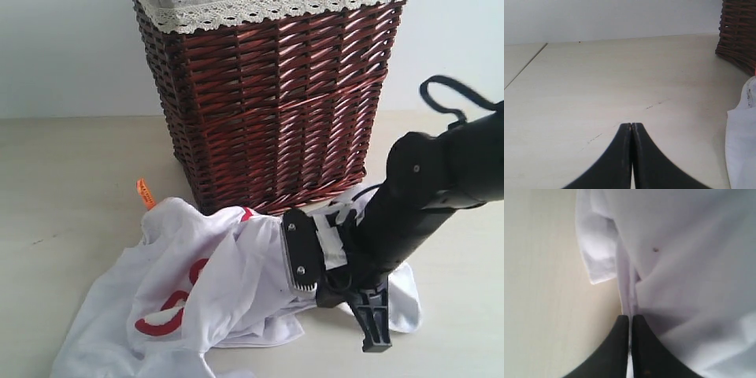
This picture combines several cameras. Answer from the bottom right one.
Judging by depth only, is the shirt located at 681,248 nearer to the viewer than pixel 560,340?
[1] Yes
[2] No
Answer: 1
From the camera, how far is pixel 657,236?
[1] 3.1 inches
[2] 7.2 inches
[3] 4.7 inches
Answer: 3
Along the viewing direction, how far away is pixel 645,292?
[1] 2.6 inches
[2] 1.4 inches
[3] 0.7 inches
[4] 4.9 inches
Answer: 4
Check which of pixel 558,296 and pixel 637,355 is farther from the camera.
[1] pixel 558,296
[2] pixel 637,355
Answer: 1
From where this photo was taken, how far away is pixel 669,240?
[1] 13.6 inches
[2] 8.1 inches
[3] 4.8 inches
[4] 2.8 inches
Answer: 3
